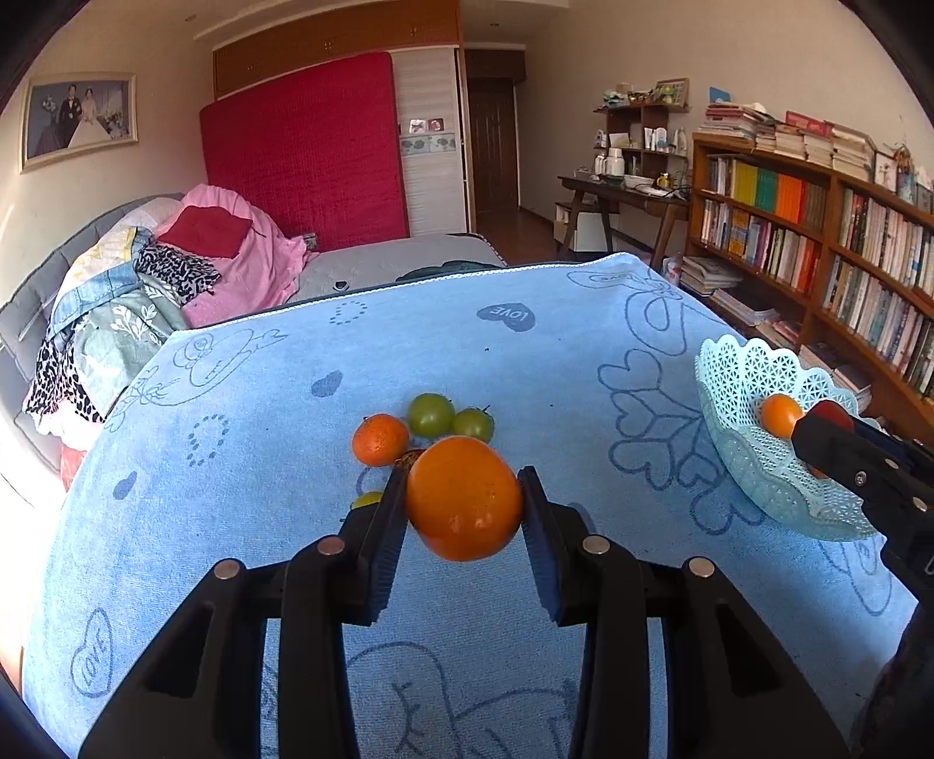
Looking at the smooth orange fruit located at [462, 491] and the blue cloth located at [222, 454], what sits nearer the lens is the smooth orange fruit.
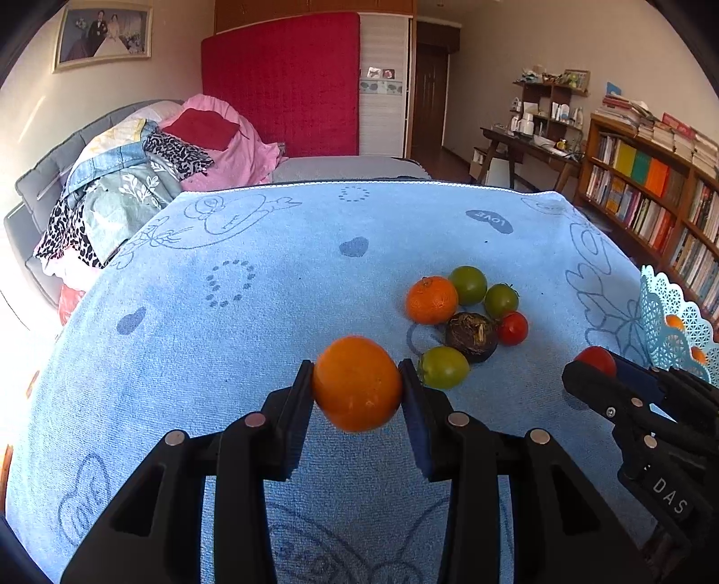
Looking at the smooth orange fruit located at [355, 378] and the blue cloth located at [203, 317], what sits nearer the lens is the smooth orange fruit.
